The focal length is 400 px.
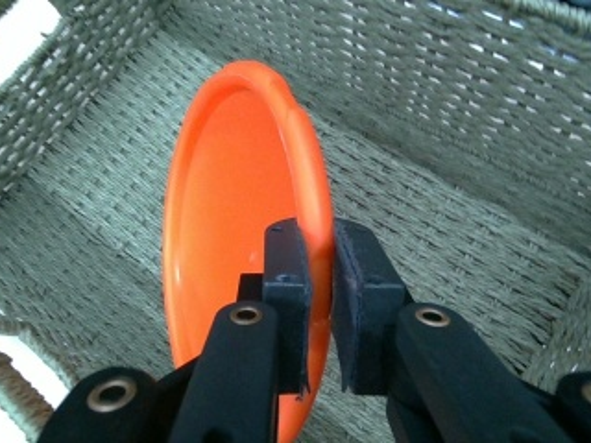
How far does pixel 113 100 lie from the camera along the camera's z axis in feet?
1.091

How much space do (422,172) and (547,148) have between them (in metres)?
0.072

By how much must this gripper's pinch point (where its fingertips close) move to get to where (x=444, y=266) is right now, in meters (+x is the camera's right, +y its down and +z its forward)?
(0.090, 0.022, 0.143)

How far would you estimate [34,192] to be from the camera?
0.313 metres

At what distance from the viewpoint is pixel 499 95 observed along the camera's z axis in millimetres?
223

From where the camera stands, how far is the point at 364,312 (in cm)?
7.4

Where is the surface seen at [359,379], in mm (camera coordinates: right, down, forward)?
(12, 30, 77)

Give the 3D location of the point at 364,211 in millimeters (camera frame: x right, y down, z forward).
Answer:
(46, -7, 275)

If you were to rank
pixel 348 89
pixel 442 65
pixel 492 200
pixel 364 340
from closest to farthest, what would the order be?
pixel 364 340
pixel 442 65
pixel 492 200
pixel 348 89

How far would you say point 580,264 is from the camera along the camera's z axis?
24.6 centimetres

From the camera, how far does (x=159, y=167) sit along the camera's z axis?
0.306 m

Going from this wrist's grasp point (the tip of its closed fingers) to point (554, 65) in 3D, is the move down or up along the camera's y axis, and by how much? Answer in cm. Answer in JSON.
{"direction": "up", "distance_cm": 7.9}

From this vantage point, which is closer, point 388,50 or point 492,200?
point 388,50

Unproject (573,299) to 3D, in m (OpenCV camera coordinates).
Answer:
(0.157, 0.045, 0.235)

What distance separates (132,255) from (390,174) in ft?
0.634

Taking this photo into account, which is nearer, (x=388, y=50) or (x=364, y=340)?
(x=364, y=340)

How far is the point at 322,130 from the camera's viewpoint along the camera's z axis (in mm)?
298

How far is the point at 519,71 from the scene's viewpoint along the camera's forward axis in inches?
8.04

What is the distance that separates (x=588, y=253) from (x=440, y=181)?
0.094 metres

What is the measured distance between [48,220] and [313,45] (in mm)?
241

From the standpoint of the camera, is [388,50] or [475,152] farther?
[475,152]

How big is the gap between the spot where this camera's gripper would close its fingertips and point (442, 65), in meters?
0.170

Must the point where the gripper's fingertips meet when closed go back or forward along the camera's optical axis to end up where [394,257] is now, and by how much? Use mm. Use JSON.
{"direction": "forward", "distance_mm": 149}

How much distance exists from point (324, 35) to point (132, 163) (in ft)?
0.567

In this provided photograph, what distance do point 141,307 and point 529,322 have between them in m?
0.245

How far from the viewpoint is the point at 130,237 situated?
0.291 meters

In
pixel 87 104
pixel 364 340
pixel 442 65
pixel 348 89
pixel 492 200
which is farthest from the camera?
pixel 87 104
